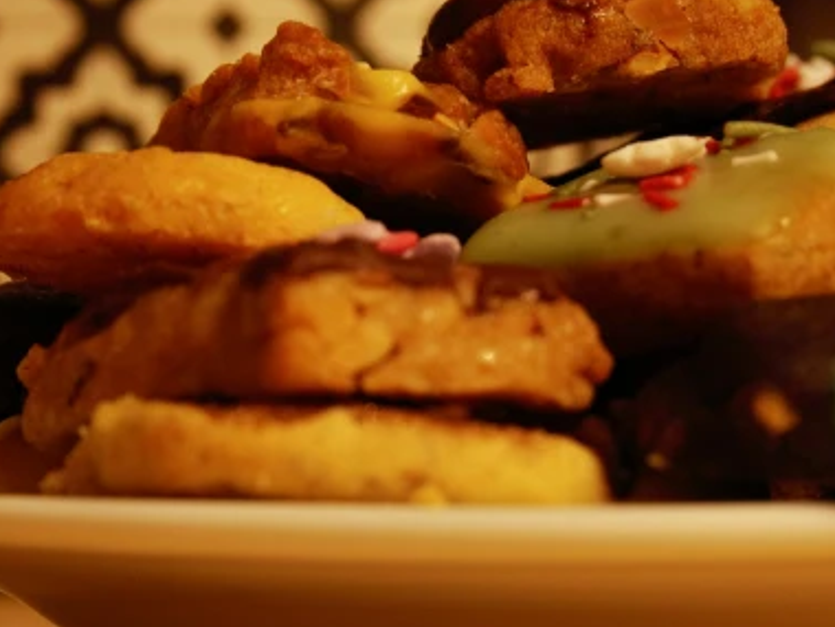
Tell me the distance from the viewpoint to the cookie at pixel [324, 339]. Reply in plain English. Approximately 371 mm.
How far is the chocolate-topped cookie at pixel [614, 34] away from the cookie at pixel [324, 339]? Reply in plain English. approx 81 mm
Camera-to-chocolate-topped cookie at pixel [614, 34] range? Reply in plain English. Somewhere near 435 mm.
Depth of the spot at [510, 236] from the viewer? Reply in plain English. Close to 401 mm.
